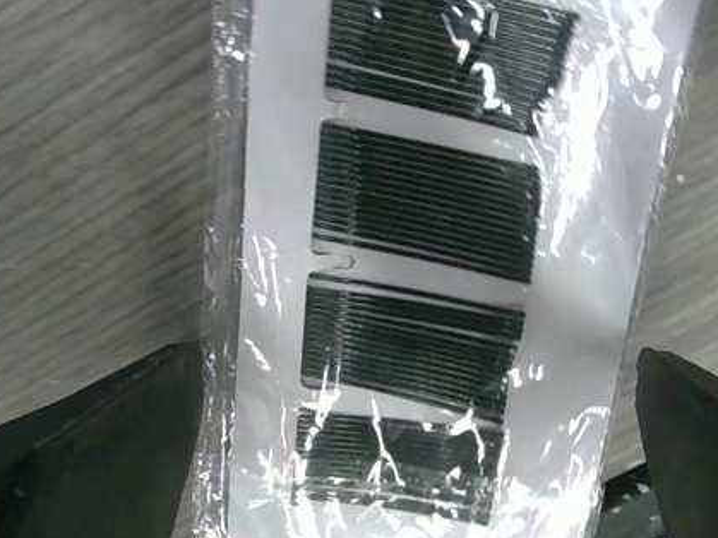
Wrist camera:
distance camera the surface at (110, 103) 13.9cm
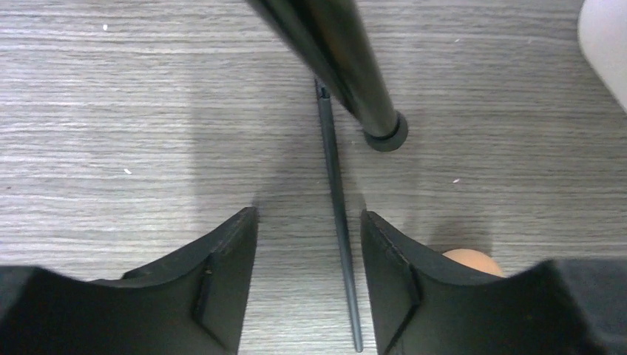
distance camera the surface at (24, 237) 14.7cm
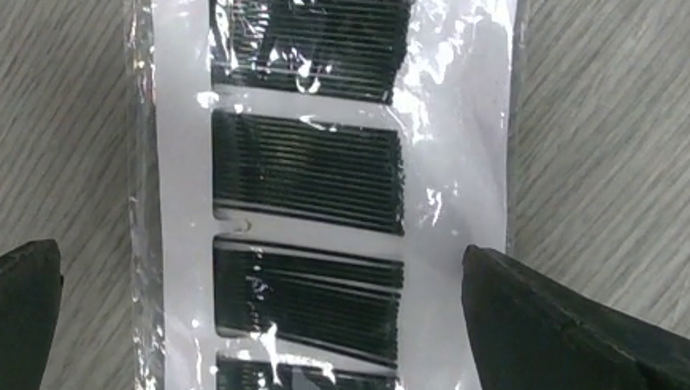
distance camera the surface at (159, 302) 16.6cm
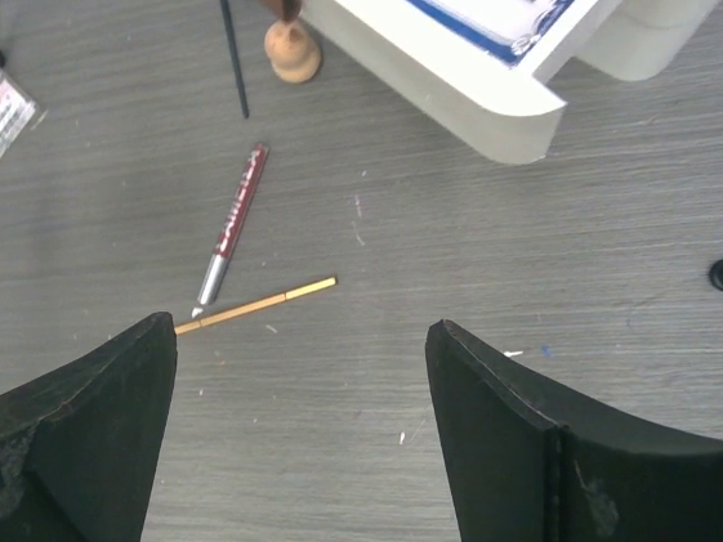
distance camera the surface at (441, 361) 13.6cm
